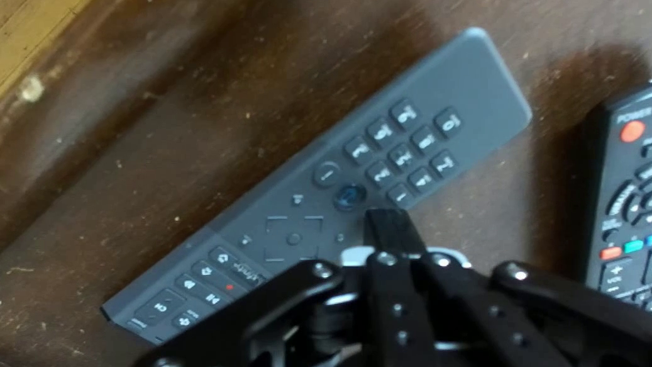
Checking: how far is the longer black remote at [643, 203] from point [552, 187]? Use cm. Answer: The distance is about 3.4 centimetres.
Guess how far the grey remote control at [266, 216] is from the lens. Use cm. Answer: Roughly 16.2 centimetres.
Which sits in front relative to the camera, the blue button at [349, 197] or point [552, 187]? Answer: The blue button at [349, 197] is nearer the lens.
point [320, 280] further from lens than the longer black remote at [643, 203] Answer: no
